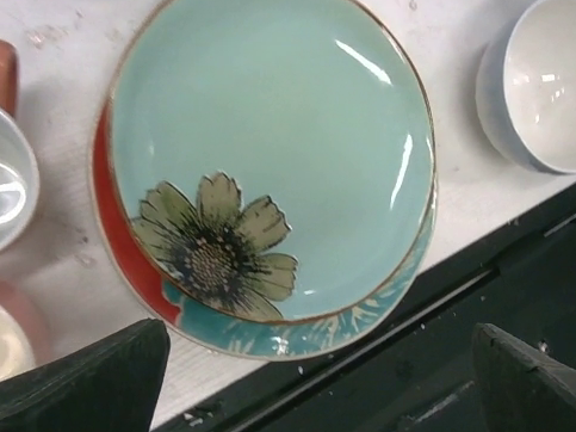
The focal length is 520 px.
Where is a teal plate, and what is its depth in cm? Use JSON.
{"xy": [270, 129], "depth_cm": 31.0}
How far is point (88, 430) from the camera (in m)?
0.10
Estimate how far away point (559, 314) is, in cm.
43.6
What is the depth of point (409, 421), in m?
0.38
